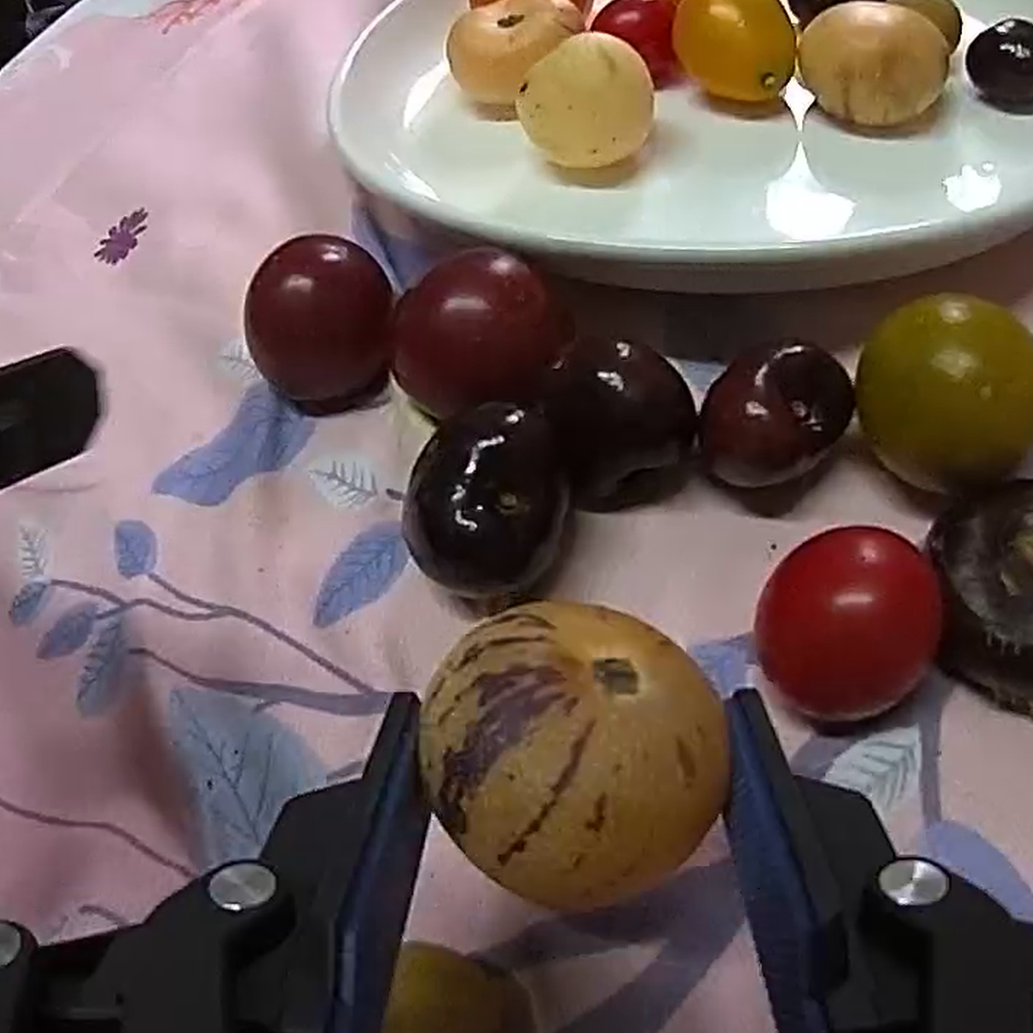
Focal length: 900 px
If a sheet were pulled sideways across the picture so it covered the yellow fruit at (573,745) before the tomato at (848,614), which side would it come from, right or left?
left

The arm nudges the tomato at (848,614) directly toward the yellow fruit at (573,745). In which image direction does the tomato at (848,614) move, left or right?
left

